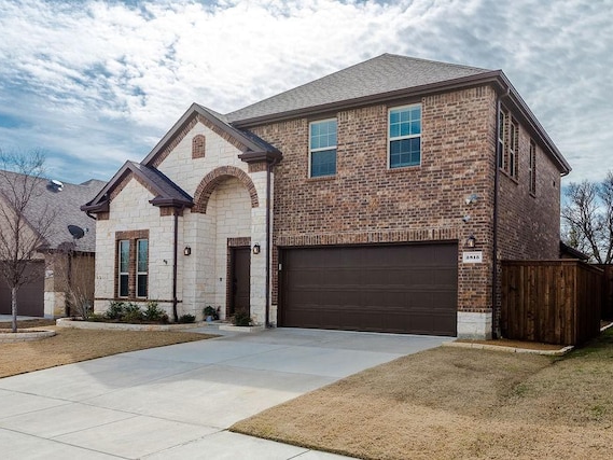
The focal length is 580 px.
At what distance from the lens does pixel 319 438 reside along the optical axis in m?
5.70

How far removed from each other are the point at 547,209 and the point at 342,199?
838cm

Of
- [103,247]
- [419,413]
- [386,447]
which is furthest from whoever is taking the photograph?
[103,247]

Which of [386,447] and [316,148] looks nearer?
[386,447]

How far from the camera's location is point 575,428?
5757 millimetres

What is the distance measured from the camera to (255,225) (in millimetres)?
15790

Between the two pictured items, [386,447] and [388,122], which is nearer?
[386,447]

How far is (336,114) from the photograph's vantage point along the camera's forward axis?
1500 cm

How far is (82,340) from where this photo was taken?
1356cm

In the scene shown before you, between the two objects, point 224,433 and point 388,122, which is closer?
point 224,433

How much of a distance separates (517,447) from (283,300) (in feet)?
35.2

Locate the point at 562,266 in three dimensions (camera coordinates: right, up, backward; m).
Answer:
(5.47, -0.78, -12.13)

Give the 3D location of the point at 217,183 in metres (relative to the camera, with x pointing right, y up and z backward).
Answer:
(-2.63, 1.37, -17.03)

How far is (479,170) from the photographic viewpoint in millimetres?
12835

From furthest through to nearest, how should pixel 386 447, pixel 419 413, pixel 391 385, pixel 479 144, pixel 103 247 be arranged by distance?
pixel 103 247 → pixel 479 144 → pixel 391 385 → pixel 419 413 → pixel 386 447

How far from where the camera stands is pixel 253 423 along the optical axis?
247 inches

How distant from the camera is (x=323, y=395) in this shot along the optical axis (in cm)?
737

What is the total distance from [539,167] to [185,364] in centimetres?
1298

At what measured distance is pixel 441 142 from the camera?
13.4 m

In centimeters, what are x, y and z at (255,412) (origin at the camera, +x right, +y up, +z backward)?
(-60, -217, -687)

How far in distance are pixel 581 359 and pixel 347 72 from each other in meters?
11.0

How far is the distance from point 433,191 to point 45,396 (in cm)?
904

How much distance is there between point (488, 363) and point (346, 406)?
3.84 metres
